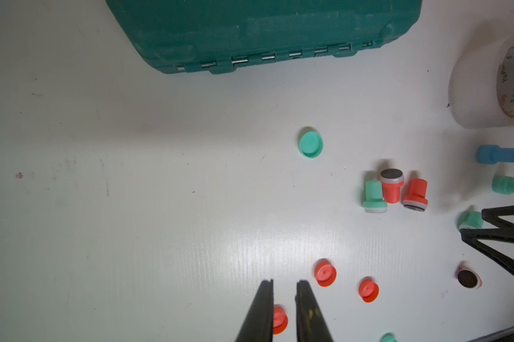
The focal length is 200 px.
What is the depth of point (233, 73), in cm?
19.0
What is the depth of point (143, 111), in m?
0.175
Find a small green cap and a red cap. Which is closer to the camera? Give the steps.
Small green cap: at (311, 144), depth: about 21.8 cm
Red cap: at (325, 272), depth: about 24.5 cm
Comparison: 21.8 < 24.5
Answer: small green cap
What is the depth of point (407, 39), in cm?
23.5
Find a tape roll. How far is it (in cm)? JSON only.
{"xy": [498, 81], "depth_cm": 22.1}
